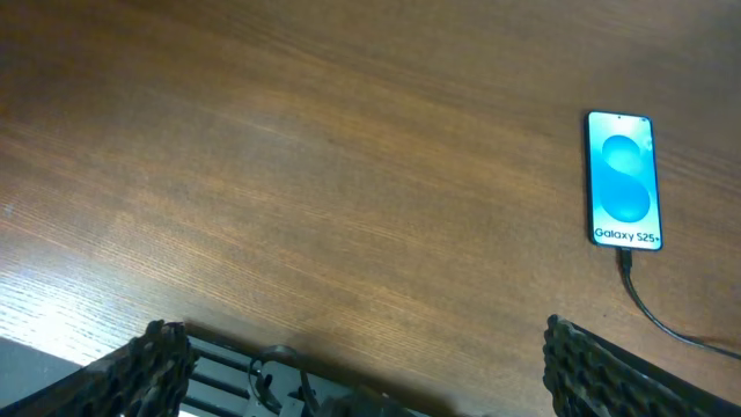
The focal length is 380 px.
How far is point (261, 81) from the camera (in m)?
0.43
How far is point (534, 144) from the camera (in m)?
0.43
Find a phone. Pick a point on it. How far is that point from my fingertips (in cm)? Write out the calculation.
Where the fingertips would meet: pixel (367, 342), depth ≈ 9.5 cm
Phone: pixel (621, 150), depth ≈ 42.2 cm
Forward = object depth - fingertip depth = 42.2 - 9.5 = 32.7 cm
Right of the fingertips ≈ 28.4 cm
Down from the fingertips ≈ -10.1 cm
Straight-line distance = sqrt(forward^2 + right^2 + down^2) = sqrt(32.7^2 + 28.4^2 + (-10.1)^2) = 44.5 cm
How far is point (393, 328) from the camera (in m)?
0.37
